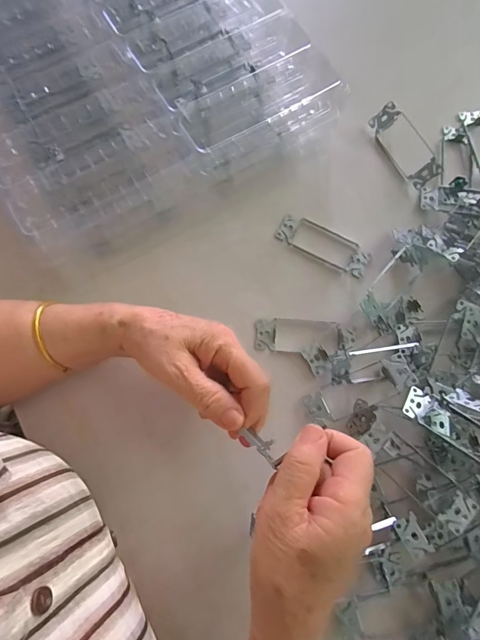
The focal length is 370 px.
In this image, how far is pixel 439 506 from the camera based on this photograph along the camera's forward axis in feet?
1.073

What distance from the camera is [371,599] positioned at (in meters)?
0.331

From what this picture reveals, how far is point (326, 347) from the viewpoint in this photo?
384mm

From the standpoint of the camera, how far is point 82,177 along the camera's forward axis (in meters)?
0.353

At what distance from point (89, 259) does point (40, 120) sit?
14.4 cm

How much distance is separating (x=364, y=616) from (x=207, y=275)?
351 millimetres

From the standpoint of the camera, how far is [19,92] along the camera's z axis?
0.387 m

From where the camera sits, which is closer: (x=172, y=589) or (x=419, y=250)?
(x=172, y=589)

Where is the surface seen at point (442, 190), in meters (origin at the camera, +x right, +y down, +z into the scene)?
(0.234, -0.150, 0.427)

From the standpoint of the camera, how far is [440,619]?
1.043 feet

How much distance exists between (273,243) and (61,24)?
32.7 cm

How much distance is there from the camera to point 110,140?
0.368 m

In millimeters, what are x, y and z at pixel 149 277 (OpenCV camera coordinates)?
(-98, -46, 401)

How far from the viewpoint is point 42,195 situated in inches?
13.70

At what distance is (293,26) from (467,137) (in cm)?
24.0

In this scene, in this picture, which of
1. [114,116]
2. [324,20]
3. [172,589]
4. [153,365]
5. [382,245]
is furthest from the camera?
[324,20]

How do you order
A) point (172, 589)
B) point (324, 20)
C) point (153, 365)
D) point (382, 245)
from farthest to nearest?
1. point (324, 20)
2. point (382, 245)
3. point (172, 589)
4. point (153, 365)

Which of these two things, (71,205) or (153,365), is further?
(71,205)

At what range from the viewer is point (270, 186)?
1.406 ft

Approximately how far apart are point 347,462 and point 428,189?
1.098ft

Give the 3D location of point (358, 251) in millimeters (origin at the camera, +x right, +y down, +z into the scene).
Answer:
(132, -77, 414)

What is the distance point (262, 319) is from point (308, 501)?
19.3cm
